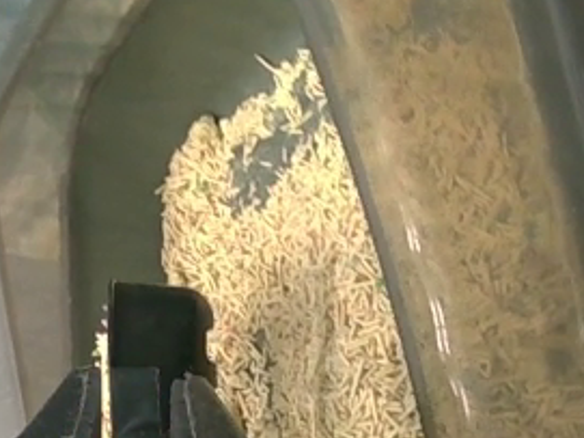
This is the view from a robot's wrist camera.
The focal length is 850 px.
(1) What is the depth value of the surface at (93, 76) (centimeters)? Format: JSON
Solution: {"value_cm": 37}
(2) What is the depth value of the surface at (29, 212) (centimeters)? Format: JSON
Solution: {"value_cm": 34}
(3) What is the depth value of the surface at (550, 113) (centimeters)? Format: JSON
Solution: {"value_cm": 18}
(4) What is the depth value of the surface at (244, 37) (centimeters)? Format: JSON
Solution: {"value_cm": 37}
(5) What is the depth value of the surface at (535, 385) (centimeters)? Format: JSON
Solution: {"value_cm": 16}
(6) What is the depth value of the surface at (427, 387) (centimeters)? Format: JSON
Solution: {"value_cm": 16}
